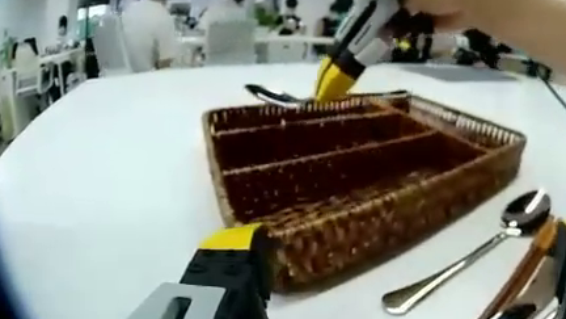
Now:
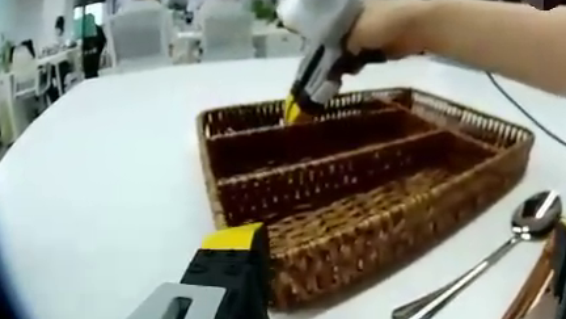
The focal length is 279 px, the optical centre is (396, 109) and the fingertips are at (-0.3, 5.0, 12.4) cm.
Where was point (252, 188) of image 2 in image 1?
[254, 179]
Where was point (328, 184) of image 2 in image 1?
[326, 179]
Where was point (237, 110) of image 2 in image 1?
[241, 110]
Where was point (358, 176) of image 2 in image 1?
[354, 172]
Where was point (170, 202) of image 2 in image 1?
[173, 197]
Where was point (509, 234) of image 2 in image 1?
[498, 229]
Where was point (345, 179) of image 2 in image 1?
[342, 175]
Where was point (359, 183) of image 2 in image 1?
[355, 179]
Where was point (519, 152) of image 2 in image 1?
[510, 153]
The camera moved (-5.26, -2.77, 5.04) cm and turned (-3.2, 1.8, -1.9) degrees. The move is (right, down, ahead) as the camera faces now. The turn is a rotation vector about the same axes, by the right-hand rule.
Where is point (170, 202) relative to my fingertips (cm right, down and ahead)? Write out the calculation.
In image 1: (173, 197)
Lens distortion: too large to triangulate
Depth ≈ 18.1 cm
Right of the camera ≈ -20.6 cm
Down from the camera ≈ 8.5 cm
From the fingertips = (right, down, depth) - fingertips = (-20.6, 8.5, 18.1) - (-0.3, 5.0, 12.4) = (-20.3, 3.5, 5.7) cm
Between the fingers? no
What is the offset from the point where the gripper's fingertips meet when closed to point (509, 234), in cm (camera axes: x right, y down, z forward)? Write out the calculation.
In image 1: (498, 229)
Lens distortion: too large to triangulate
Depth ≈ 21.2 cm
Right of the camera ≈ 9.9 cm
Down from the camera ≈ 10.9 cm
From the fingertips = (right, down, depth) - fingertips = (9.9, 10.9, 21.2) - (-0.3, 5.0, 12.4) = (10.2, 5.9, 8.8) cm
Between the fingers? no
